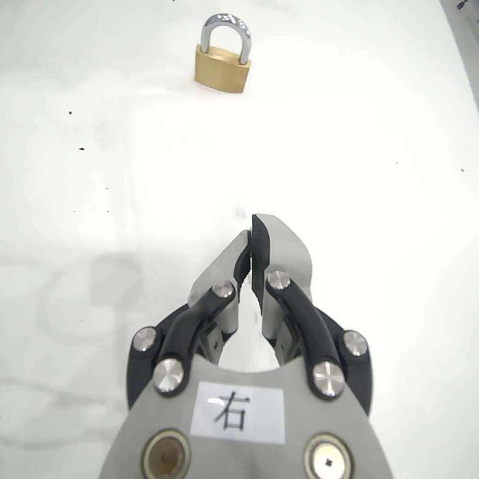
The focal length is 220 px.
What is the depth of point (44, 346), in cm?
14.2
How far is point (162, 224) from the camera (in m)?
0.171
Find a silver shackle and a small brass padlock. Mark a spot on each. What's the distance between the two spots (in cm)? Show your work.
Silver shackle: pixel (222, 19), depth ≈ 14.3 cm
Small brass padlock: pixel (222, 70), depth ≈ 17.8 cm
Difference across the image ≈ 1.2 cm
Depth difference = 17.8 - 14.3 = 3.5 cm
Straight-line distance = sqrt(difference across the image^2 + depth difference^2) = sqrt(1.2^2 + 3.5^2) = 3.7 cm
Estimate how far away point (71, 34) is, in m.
0.181
